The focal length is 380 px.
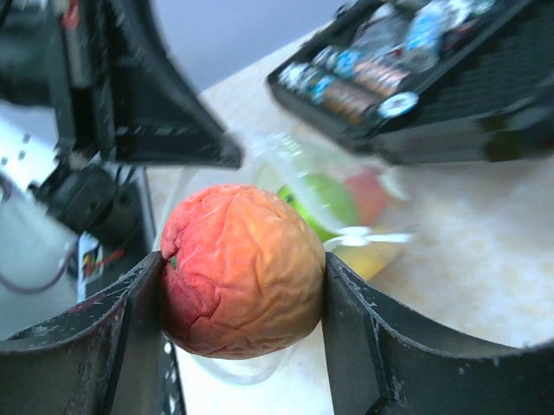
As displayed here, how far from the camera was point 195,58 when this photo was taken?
0.711 metres

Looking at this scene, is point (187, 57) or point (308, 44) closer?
point (308, 44)

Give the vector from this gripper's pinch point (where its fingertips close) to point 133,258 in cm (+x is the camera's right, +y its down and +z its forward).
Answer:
(-18.7, 4.9, 36.1)

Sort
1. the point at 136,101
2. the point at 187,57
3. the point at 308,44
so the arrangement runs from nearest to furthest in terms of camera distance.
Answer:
the point at 136,101, the point at 308,44, the point at 187,57

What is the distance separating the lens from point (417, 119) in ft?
1.399

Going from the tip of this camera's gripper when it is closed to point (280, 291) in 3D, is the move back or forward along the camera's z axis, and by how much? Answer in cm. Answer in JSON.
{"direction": "back", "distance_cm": 3.7}

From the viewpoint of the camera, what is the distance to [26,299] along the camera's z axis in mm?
540

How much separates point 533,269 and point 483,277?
0.043 metres

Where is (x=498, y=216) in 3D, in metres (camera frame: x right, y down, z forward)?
(0.225, 0.009, 0.393)

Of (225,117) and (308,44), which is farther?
(225,117)

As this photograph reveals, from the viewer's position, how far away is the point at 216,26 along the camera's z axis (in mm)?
680

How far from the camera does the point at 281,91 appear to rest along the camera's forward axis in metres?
0.545

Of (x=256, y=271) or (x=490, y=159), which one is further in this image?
(x=490, y=159)

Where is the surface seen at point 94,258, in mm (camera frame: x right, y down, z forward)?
(-269, 76, 536)

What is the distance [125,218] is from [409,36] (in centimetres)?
44.7

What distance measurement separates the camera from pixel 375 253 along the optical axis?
352 millimetres

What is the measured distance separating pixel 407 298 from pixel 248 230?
0.305 meters

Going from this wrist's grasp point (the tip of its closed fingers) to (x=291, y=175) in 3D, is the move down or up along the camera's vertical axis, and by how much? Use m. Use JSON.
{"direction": "up", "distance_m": 0.041}

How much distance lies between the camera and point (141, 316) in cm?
9.7

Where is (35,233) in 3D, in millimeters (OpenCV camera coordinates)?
(-421, 46, 623)

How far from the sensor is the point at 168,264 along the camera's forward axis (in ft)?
0.404

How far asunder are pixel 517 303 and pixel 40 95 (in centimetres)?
40.3

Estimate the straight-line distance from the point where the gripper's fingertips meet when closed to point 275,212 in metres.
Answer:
0.032

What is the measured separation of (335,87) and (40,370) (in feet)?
1.560

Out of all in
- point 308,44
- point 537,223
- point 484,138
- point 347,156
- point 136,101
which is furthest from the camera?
point 308,44

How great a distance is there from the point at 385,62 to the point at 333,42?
11.5 cm

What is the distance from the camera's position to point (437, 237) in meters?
0.400
